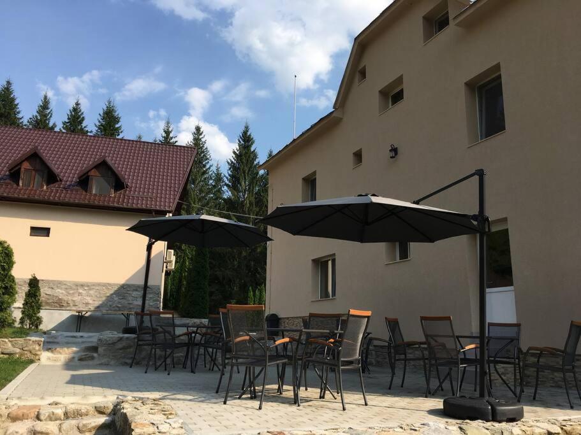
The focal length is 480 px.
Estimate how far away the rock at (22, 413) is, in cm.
485.5
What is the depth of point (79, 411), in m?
4.965
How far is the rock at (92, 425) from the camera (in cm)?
476.6
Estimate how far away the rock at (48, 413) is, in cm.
483.2
